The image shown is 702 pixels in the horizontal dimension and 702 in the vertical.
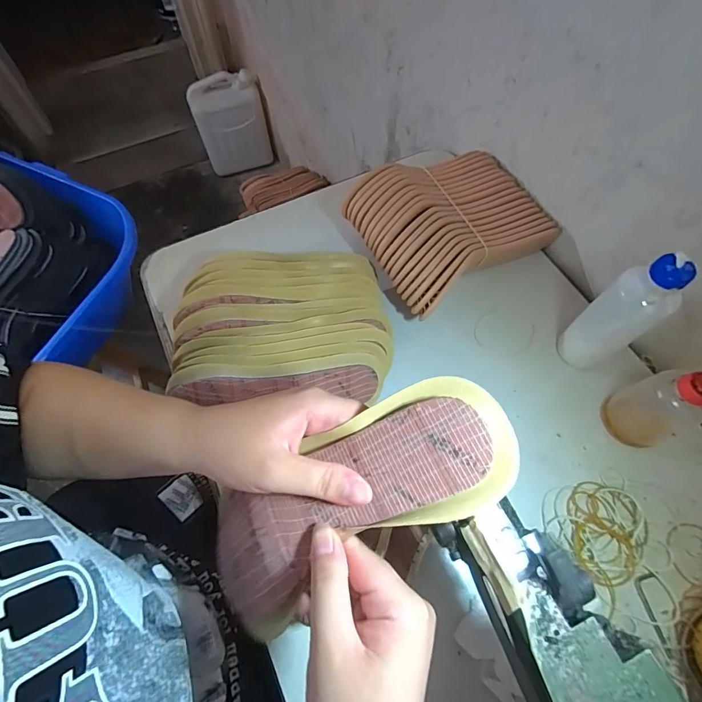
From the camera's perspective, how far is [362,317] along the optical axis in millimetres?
474

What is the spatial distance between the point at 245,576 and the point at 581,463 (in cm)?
36.9

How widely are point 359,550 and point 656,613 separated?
34.3cm

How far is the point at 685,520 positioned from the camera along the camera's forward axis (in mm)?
411

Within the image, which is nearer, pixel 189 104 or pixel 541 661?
pixel 541 661

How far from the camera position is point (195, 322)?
1.506ft

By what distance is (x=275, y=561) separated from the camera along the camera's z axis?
0.248 metres

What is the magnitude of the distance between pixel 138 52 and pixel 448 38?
1.765m

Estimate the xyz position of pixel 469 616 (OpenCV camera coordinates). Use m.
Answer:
(0.113, 0.252, 0.382)

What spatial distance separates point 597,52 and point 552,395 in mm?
354

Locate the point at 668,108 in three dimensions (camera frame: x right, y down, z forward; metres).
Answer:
(0.284, -0.217, 0.360)

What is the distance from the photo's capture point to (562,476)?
0.436m

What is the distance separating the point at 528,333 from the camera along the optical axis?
0.516m

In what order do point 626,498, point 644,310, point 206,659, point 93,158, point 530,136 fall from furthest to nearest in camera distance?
point 93,158
point 530,136
point 626,498
point 644,310
point 206,659

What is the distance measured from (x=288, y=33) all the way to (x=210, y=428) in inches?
48.58

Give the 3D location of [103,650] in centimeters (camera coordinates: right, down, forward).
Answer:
(-14.1, 17.0, 22.8)

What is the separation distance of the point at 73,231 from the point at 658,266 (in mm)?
830

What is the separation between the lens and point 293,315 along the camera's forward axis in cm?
45.6

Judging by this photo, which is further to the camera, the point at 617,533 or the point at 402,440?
the point at 617,533

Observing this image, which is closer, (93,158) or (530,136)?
(530,136)

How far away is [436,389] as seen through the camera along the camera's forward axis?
0.766 ft

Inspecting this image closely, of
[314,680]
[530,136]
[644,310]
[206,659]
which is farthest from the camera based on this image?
[530,136]

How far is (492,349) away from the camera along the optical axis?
0.511 meters
